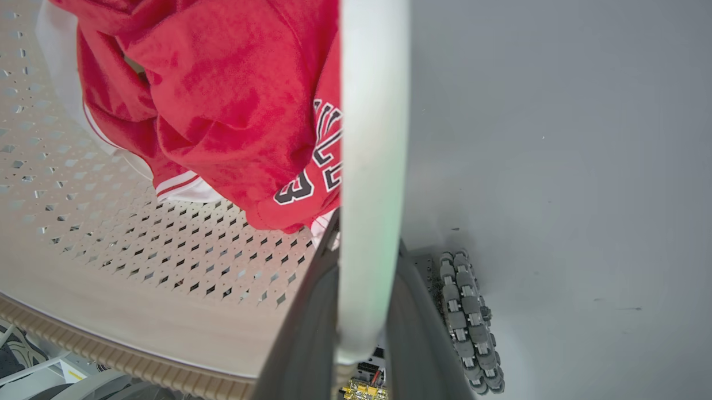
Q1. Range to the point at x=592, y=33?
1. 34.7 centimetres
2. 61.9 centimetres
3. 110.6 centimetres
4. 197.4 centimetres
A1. 1

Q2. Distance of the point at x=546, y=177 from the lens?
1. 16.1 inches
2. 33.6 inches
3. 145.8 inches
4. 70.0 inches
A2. 1

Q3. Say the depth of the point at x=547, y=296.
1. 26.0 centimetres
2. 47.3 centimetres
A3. 2

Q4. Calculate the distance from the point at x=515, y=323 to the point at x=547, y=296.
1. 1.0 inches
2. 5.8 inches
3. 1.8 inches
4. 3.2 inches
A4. 4

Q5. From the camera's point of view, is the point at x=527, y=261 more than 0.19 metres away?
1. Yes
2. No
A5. 1

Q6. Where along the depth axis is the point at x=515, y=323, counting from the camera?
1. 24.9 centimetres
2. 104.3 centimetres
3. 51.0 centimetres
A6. 3

